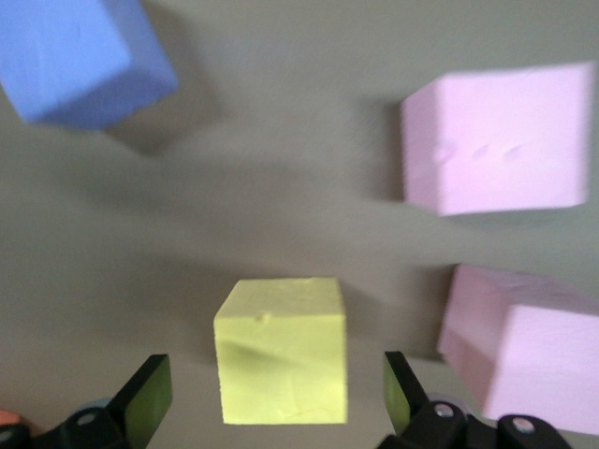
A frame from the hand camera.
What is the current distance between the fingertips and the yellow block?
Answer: 1.1 cm.
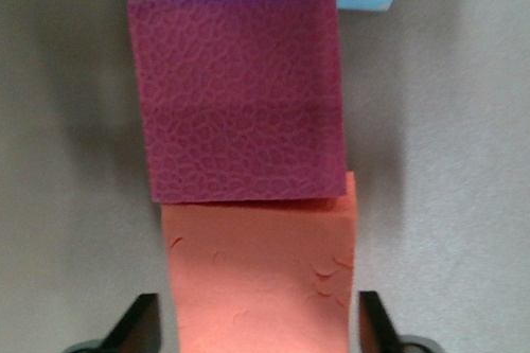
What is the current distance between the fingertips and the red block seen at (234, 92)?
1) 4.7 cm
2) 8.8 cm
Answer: 2
